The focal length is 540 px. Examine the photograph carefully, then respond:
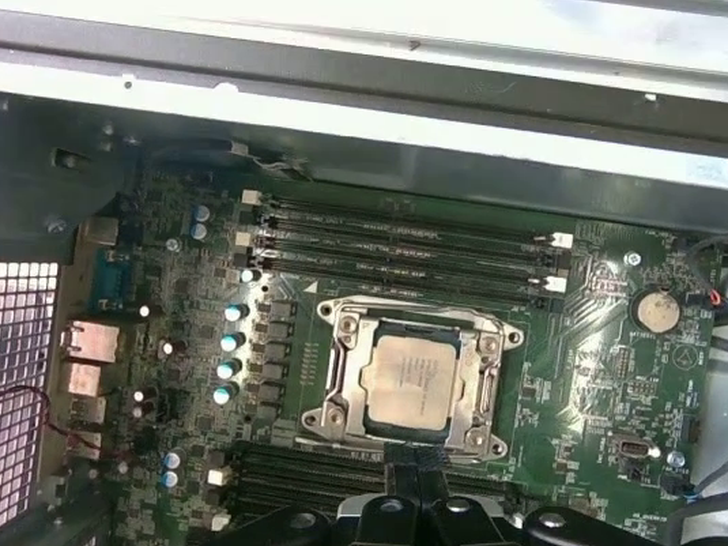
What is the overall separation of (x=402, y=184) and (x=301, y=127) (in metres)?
0.14

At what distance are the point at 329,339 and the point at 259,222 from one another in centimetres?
6.8

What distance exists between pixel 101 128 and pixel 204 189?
75mm

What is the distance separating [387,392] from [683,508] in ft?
0.48

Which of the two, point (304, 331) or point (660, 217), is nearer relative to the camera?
point (660, 217)

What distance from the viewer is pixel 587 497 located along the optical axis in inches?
10.48

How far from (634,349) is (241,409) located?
0.659 feet

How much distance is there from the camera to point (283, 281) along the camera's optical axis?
0.28m

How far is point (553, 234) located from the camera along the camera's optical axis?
0.823 ft

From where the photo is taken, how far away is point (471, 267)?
26.6 centimetres

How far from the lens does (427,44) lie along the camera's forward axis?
11.63 inches

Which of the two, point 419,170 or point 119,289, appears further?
point 119,289

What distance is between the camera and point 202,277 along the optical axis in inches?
11.01

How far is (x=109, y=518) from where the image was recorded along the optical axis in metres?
0.28

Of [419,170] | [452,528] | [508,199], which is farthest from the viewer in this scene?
[508,199]

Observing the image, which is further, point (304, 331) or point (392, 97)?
point (304, 331)

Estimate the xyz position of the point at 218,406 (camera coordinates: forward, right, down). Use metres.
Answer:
(0.280, -0.075, 0.068)

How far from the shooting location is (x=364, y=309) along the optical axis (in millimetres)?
272

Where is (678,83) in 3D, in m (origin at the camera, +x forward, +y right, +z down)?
(0.282, 0.171, -0.103)

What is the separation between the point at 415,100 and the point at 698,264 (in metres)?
0.21

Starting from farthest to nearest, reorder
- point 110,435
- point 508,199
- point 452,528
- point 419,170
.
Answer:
point 110,435, point 508,199, point 419,170, point 452,528

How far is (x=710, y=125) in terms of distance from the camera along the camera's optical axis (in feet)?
0.37

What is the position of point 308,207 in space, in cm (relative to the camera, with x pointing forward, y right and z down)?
(27.3, -2.8, -3.3)
